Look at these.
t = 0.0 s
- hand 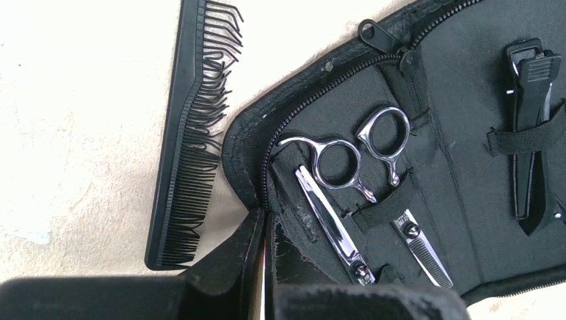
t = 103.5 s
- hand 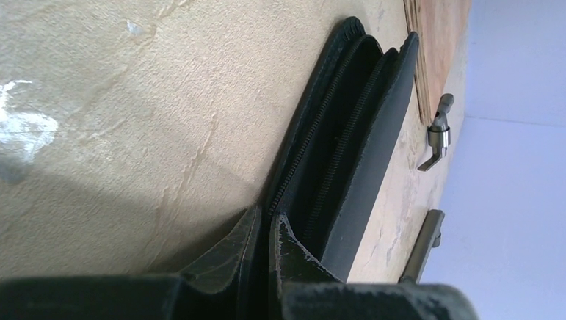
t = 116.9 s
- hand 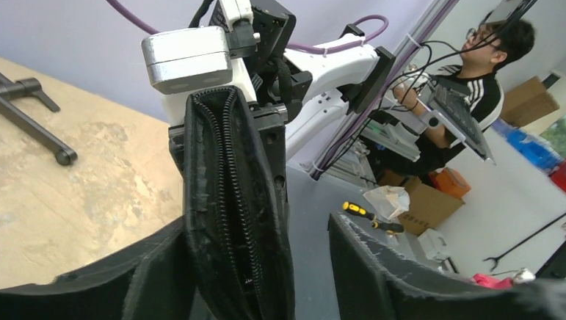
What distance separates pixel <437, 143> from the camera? approx. 149.6 centimeters
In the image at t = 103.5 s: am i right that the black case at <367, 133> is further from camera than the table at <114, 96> yep
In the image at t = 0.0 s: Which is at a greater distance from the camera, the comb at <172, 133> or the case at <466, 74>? the case
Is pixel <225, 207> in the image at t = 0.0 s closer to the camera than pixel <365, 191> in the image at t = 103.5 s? yep
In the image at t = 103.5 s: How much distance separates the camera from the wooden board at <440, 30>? approx. 34.5 centimeters
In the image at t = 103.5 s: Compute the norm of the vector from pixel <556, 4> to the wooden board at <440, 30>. approx. 33.3 centimeters
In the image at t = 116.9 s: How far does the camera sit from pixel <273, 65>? approx. 28.7 centimeters
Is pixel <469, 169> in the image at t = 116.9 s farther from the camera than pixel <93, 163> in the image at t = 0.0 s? yep
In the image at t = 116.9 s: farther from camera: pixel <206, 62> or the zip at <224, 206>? pixel <206, 62>
